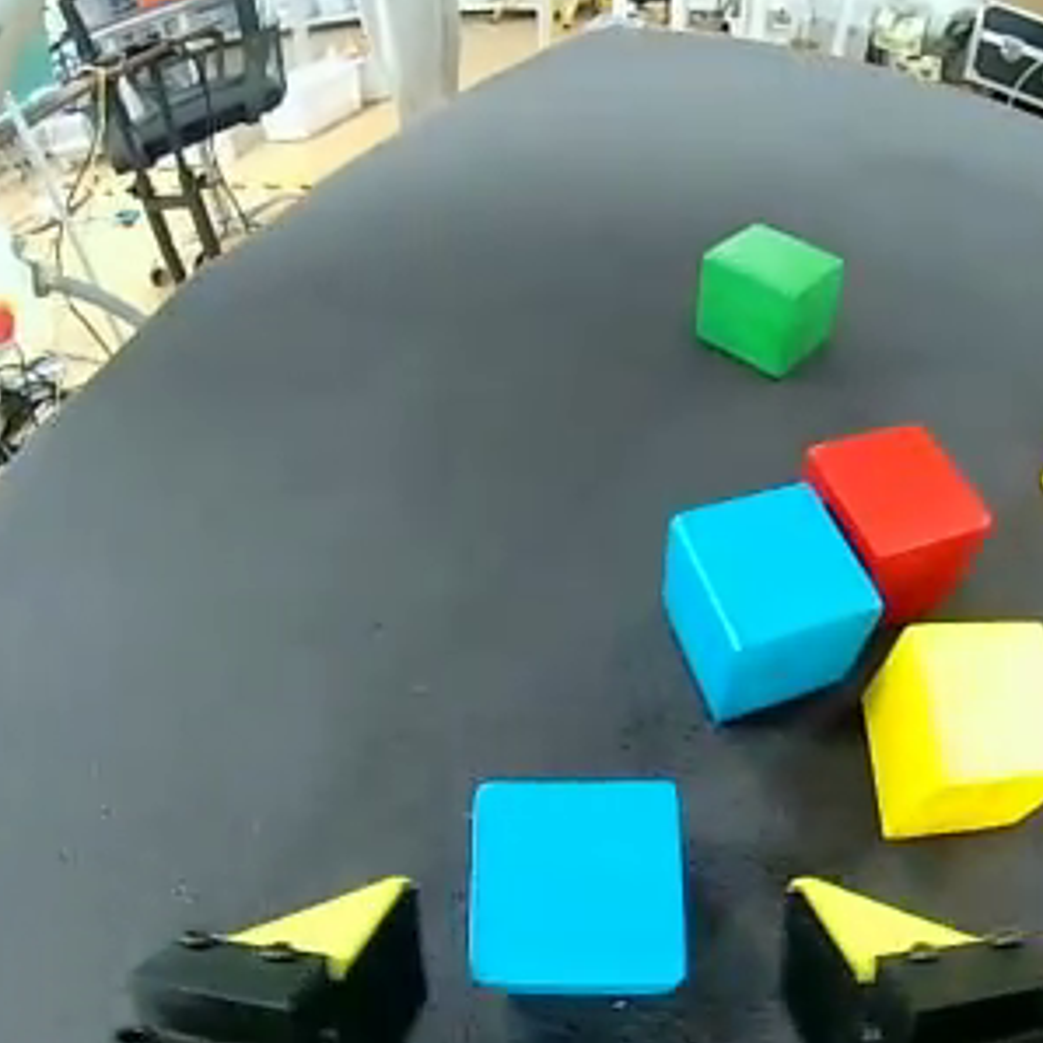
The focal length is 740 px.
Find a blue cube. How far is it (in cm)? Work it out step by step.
Pixel: (575, 887)
Edge pixels: (470, 887), (684, 887)
Size in pixels = 684 - 470 = 214 px
True size ~ 3.0 cm
Distance = focal length * true size / size in pixels = 740 * 3.0 / 214 = 10.4 cm
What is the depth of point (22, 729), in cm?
13.6
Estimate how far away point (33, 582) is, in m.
0.16
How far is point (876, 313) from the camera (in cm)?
22.1
